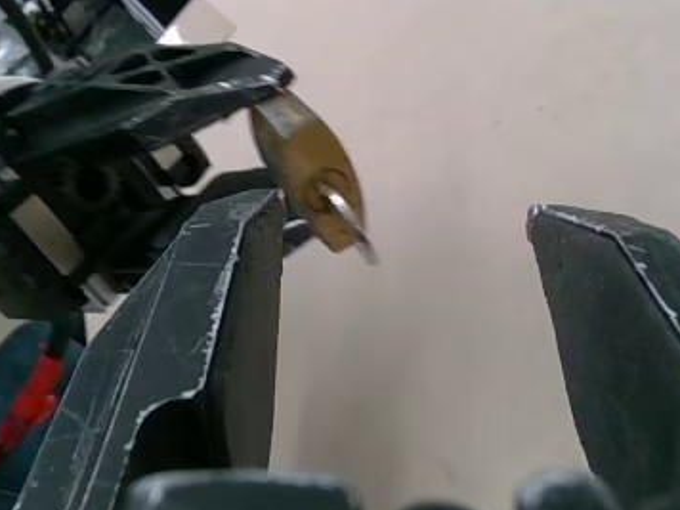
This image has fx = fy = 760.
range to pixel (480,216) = 0.250 metres
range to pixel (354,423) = 0.243 metres
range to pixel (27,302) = 0.169 metres
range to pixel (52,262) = 0.167 metres
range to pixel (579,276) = 0.087 metres
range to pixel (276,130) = 0.129 metres
